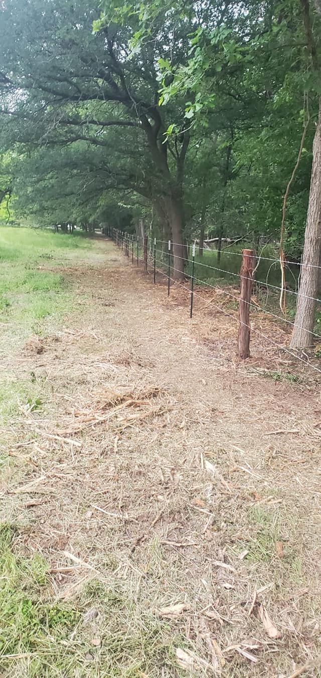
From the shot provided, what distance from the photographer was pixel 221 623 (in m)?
1.67

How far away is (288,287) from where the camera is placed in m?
10.7

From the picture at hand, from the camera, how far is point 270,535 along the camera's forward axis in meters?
2.14

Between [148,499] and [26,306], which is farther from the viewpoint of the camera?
[26,306]

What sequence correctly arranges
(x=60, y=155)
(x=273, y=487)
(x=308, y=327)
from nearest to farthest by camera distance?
(x=273, y=487), (x=308, y=327), (x=60, y=155)

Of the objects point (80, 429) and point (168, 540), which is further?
point (80, 429)

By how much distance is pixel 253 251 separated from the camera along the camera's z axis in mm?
4746

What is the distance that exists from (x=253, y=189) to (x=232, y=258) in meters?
6.45

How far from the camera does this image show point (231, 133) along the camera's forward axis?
1232 centimetres

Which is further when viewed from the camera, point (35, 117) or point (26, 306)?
point (35, 117)

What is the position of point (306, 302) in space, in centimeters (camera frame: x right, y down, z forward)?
(184, -47, 493)

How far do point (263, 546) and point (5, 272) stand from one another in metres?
11.8

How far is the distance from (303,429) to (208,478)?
44.4 inches

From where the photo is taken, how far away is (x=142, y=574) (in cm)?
189

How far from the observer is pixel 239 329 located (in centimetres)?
496

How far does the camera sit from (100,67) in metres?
8.25

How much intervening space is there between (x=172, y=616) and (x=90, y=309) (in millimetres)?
6250

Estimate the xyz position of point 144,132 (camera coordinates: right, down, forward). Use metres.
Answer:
(-0.48, -6.23, 11.77)

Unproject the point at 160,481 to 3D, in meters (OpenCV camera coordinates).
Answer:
(0.00, 0.94, 2.58)

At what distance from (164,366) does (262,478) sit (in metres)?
2.24

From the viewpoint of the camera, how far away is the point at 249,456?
9.44 ft

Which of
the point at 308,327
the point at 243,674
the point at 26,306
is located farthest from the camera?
the point at 26,306

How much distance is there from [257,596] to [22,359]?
12.0 ft
